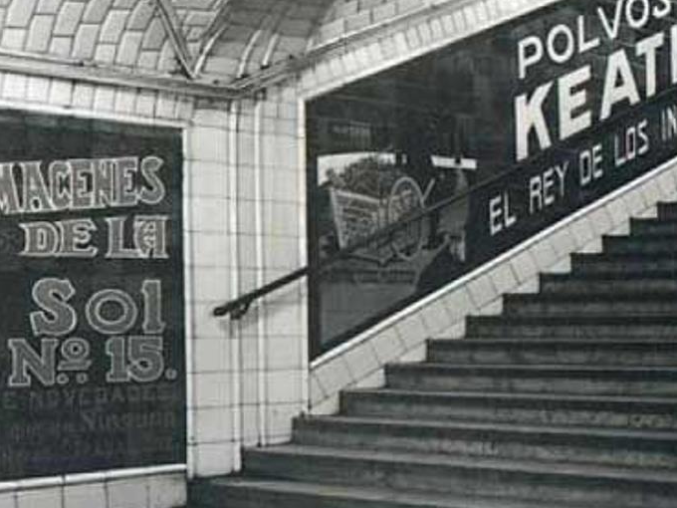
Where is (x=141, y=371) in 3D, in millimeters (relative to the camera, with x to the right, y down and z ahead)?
(-1003, 596, 6301)

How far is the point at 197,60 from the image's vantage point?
6.42m

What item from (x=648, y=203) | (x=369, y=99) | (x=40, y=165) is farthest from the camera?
(x=648, y=203)

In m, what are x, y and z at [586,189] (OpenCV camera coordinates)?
(1.76, -0.45, 8.55)

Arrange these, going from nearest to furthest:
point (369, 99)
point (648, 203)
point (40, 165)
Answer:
point (40, 165), point (369, 99), point (648, 203)

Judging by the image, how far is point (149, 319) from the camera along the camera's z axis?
633 cm

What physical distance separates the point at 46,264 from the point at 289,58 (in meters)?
1.78

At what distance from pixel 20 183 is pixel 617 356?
10.8 ft

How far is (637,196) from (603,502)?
4049mm

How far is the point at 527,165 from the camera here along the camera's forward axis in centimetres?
806

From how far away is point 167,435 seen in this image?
6.42 metres

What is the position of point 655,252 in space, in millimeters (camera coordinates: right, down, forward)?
(2106, -9, 8015)

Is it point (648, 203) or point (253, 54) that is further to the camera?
point (648, 203)

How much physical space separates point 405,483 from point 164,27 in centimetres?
261

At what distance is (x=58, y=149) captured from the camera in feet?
19.7

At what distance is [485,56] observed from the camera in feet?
25.7

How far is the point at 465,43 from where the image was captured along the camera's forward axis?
25.3 ft

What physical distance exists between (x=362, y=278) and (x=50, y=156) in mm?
2127

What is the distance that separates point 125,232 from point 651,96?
4.56 m

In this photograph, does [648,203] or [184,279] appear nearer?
[184,279]

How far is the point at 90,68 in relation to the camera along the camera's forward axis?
19.9 feet

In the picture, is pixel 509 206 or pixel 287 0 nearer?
pixel 287 0

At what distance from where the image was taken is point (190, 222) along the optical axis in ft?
21.4
